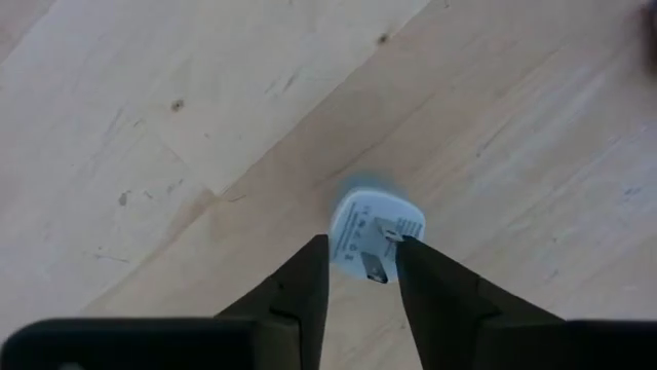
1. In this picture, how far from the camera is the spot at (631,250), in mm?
146
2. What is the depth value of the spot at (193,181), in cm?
13.9
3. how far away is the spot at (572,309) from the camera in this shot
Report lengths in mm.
154
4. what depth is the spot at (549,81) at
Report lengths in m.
0.129
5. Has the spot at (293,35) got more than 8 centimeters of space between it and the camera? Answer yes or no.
Yes.
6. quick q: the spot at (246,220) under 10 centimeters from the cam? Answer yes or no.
No.
